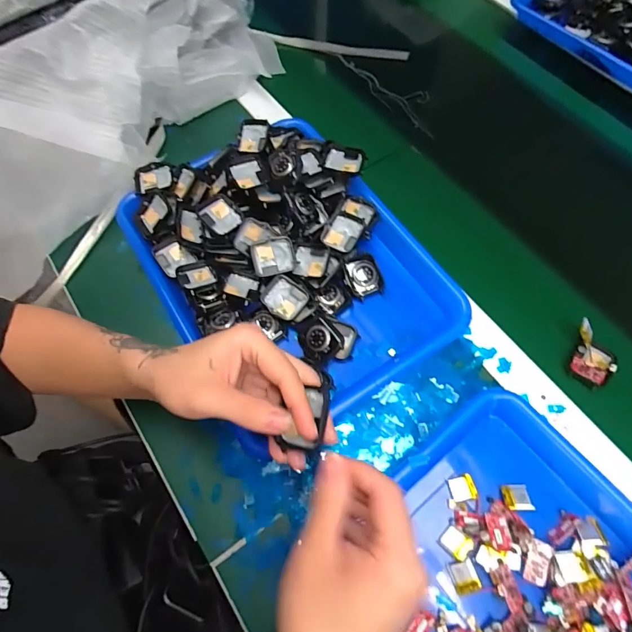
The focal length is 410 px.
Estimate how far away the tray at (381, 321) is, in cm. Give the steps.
Opposite edges: (155, 295), (464, 295)
True size: about 31.9 cm
Apparent size = 464 - 155 = 309 px
Distance = focal length * true size / apparent size = 410 * 31.9 / 309 = 42.3 cm
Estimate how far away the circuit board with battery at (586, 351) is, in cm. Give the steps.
Opposite edges: (581, 319), (616, 371)
True size: about 5.9 cm
Apparent size = sqrt((616 - 581)^2 + (371 - 319)^2) = 63 px
Distance = focal length * true size / apparent size = 410 * 5.9 / 63 = 38.4 cm
